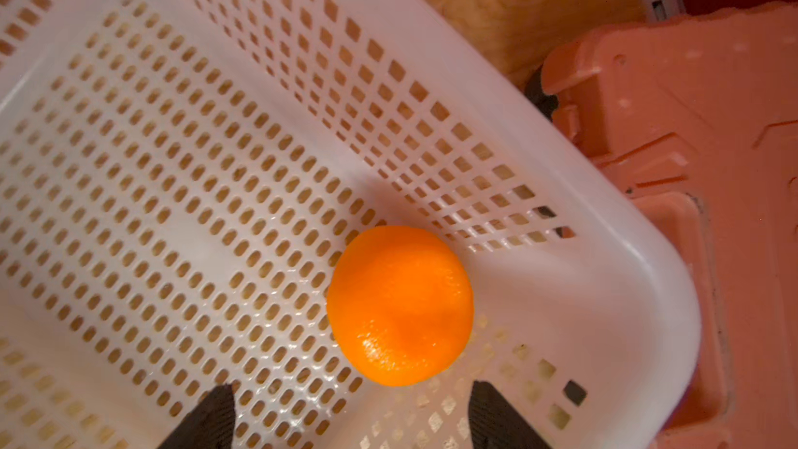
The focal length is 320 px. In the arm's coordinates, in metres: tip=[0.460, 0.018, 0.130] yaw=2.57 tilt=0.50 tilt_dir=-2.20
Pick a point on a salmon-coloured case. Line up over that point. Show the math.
Salmon-coloured case: pixel (727, 186)
Going straight down, the gripper lands at: (351, 332)
Error right in the picture: about 0.189 m
Error up in the picture: about 0.070 m
Picture right, in the arm's axes = (cos(yaw), sin(yaw)) = (cos(2.57), sin(2.57)) = (-0.841, 0.541)
Picture up, in the arm's axes = (-sin(yaw), cos(yaw)) = (-0.541, -0.841)
Move = error right * picture right + error up * picture up = 0.189 * (-0.841, 0.541) + 0.070 * (-0.541, -0.841) = (-0.197, 0.043) m
Target = tip + move = (0.460, 0.018) + (-0.197, 0.043) = (0.263, 0.061) m
Distance to move = sqrt((-0.197)^2 + 0.043^2) = 0.202 m
Lined up before the move (within 0.02 m)? 0.202 >= 0.02, so no
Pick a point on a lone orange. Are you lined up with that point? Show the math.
Lone orange: pixel (398, 304)
Going straight down, the gripper lands at: (351, 332)
Error right in the picture: about 0.022 m
Error up in the picture: about 0.013 m
Picture right, in the arm's axes = (cos(yaw), sin(yaw)) = (cos(2.57), sin(2.57)) = (-0.841, 0.541)
Picture up, in the arm's axes = (-sin(yaw), cos(yaw)) = (-0.541, -0.841)
Move = error right * picture right + error up * picture up = 0.022 * (-0.841, 0.541) + 0.013 * (-0.541, -0.841) = (-0.026, 0.001) m
Target = tip + move = (0.460, 0.018) + (-0.026, 0.001) = (0.434, 0.019) m
Distance to move = sqrt((-0.026)^2 + 0.001^2) = 0.026 m
Lined up (within 0.02 m)? 0.026 >= 0.02, so no
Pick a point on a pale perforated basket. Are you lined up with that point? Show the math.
Pale perforated basket: pixel (628, 256)
Going straight down, the gripper lands at: (351, 332)
Error right in the picture: about 0.093 m
Error up in the picture: about 0.040 m
Picture right, in the arm's axes = (cos(yaw), sin(yaw)) = (cos(2.57), sin(2.57)) = (-0.841, 0.541)
Picture up, in the arm's axes = (-sin(yaw), cos(yaw)) = (-0.541, -0.841)
Move = error right * picture right + error up * picture up = 0.093 * (-0.841, 0.541) + 0.040 * (-0.541, -0.841) = (-0.100, 0.017) m
Target = tip + move = (0.460, 0.018) + (-0.100, 0.017) = (0.360, 0.035) m
Distance to move = sqrt((-0.100)^2 + 0.017^2) = 0.101 m
Lined up (within 0.02 m)? 0.101 >= 0.02, so no
